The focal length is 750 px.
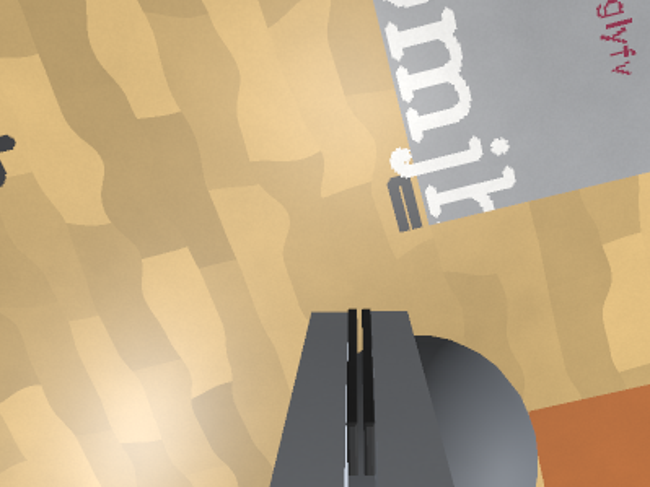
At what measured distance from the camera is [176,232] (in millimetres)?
226

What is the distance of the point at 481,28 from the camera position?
19.6 centimetres

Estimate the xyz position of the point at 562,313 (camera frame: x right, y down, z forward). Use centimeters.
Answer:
(7.5, 2.2, 23.7)

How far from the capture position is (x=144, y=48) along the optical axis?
0.201m

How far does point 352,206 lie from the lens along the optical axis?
0.725 ft

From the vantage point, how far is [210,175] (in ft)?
0.714

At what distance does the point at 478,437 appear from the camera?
191 millimetres

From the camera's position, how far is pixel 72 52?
0.202 m

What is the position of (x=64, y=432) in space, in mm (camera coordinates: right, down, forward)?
(-86, 62, 262)

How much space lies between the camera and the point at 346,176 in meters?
0.217

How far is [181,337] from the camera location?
0.244 m

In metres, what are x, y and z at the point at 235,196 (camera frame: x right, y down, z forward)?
(-0.026, -0.014, 0.220)
